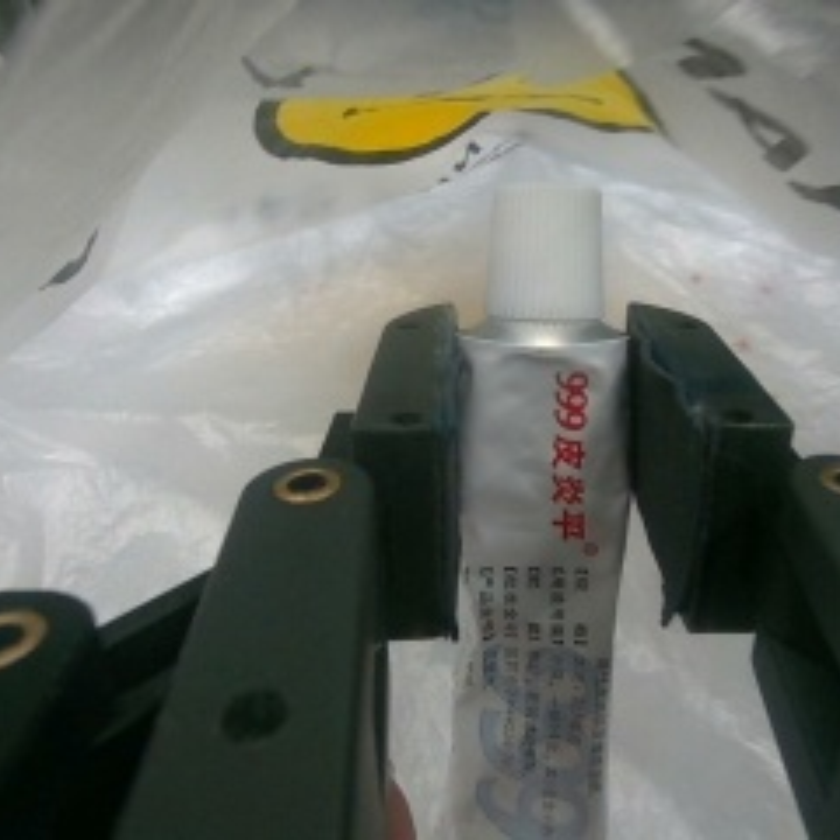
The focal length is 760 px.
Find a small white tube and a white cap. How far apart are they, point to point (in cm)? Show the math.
Small white tube: at (544, 421), depth ≈ 10.0 cm
White cap: at (544, 218), depth ≈ 10.6 cm
Offset in the image plane ≈ 2.8 cm
Depth offset = 10.6 - 10.0 = 0.6 cm
Total distance = √(offset in the image plane² + depth offset²) = √(2.8² + 0.6²) = 2.9 cm
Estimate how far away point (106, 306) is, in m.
0.240
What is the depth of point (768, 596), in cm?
7.9
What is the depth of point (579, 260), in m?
0.107
